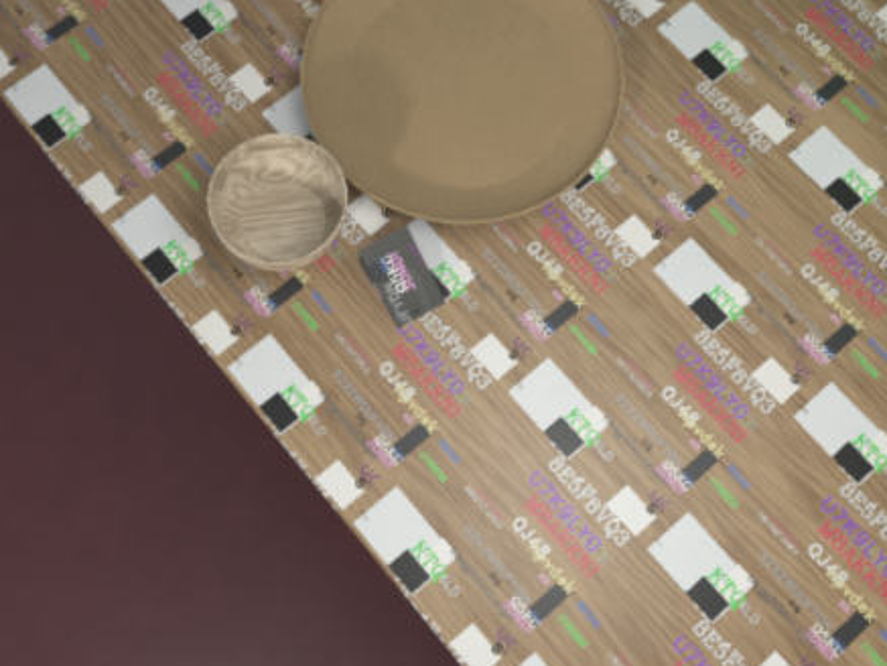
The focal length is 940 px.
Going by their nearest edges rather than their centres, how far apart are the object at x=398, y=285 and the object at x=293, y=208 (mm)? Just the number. 19
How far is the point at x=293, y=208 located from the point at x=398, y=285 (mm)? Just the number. 109
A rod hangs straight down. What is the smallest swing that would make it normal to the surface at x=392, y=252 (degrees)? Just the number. 23
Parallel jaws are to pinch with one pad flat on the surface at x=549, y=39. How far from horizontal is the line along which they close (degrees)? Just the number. 89
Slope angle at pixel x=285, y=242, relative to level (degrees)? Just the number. 0
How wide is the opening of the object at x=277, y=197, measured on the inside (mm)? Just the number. 103
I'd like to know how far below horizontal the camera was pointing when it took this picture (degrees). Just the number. 75
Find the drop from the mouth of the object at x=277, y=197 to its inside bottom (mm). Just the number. 47
